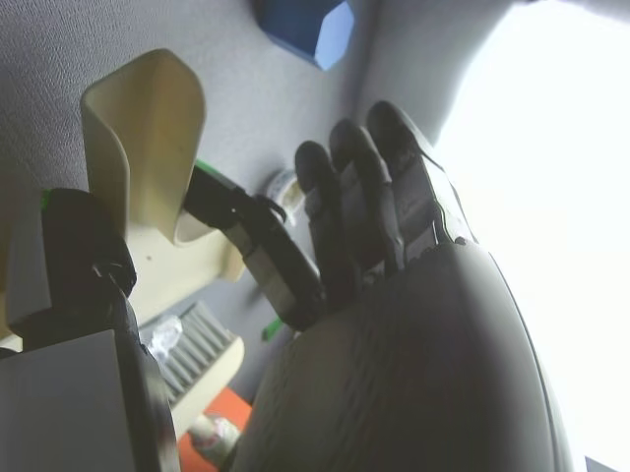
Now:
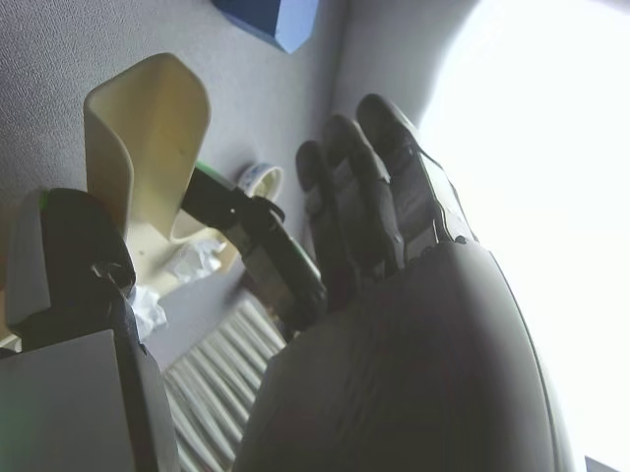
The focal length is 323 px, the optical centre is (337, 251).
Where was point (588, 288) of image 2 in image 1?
[609, 295]
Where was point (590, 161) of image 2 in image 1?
[611, 169]
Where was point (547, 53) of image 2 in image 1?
[569, 66]
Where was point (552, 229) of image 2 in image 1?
[573, 236]
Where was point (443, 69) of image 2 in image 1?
[466, 81]
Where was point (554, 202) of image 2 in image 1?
[575, 209]
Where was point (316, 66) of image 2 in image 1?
[343, 79]
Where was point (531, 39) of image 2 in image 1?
[552, 53]
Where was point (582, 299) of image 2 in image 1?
[603, 306]
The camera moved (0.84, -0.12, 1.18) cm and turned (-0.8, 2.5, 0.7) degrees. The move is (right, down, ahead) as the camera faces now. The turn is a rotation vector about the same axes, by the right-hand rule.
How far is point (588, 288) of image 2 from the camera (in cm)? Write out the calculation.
In image 1: (609, 295)
Lens distortion: small
Without the rotation = (609, 295) rotated by (0.8, -2.5, -0.7) degrees = (586, 286)
Parallax in x = 586 - 588 = -2 px, too small to triangulate
Estimated depth ≈ 35.5 cm
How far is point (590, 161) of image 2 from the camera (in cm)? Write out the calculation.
In image 1: (611, 169)
Lens distortion: small
Without the rotation = (611, 169) rotated by (0.8, -2.5, -0.7) degrees = (588, 164)
Parallax in y = 164 - 161 = 3 px, too small to triangulate
Estimated depth ≈ 26.1 cm
